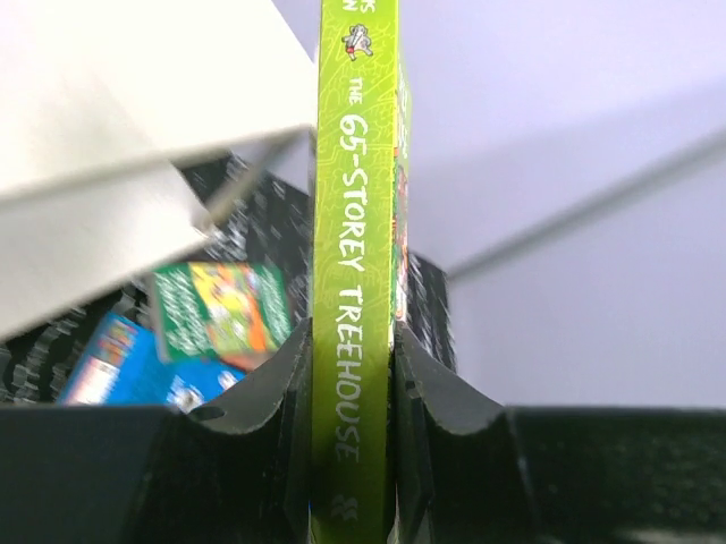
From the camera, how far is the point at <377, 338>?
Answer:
approximately 117 mm
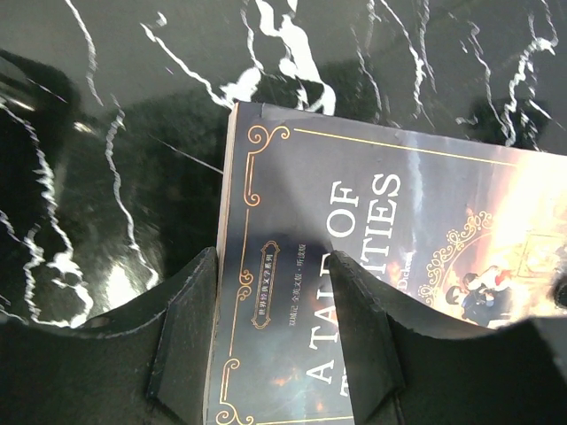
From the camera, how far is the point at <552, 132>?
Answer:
approximately 206 mm
